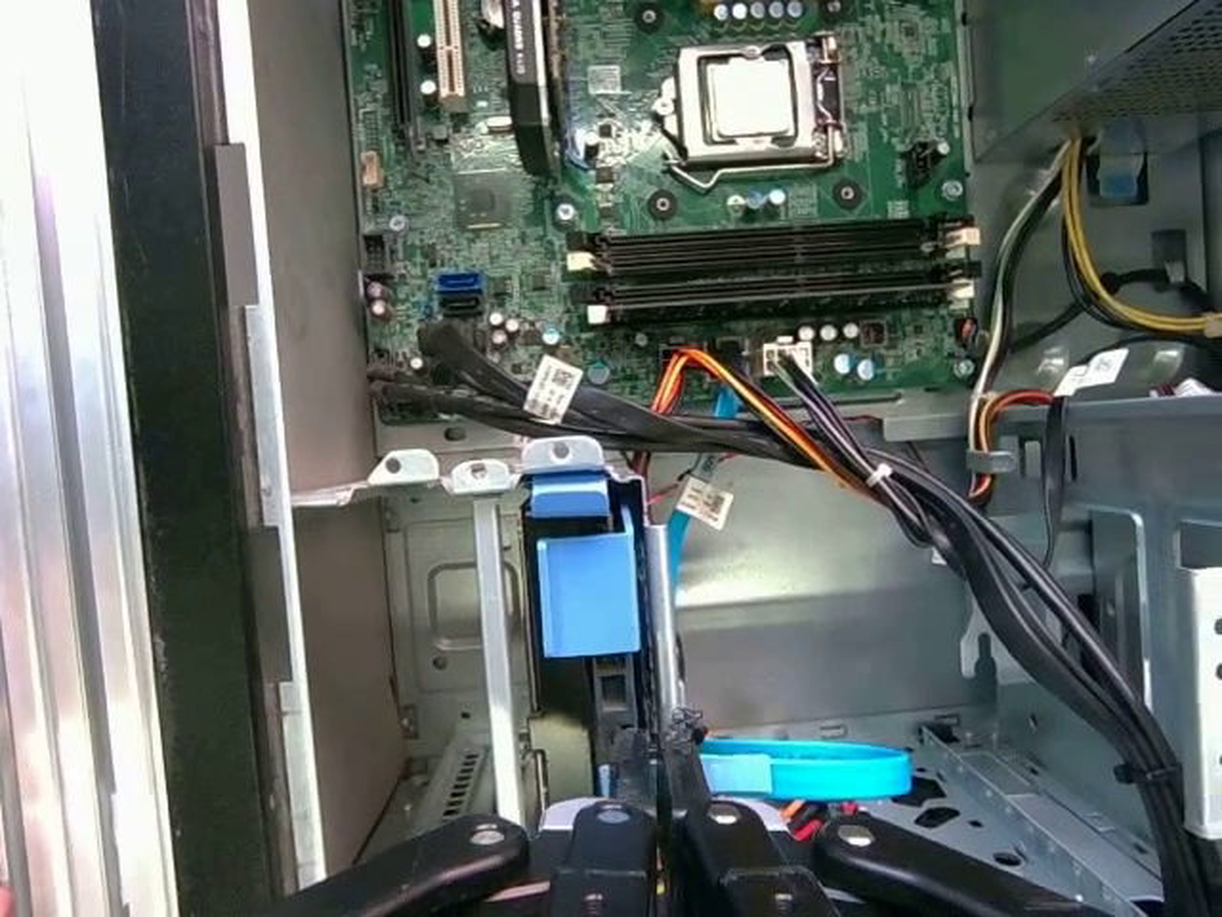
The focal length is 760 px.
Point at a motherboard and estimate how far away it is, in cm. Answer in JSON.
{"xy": [604, 182], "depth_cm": 30.0}
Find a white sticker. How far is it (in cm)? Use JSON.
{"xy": [558, 381], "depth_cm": 23.2}
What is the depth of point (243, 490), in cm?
14.8
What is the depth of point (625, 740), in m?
0.16
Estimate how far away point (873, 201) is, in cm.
30.5
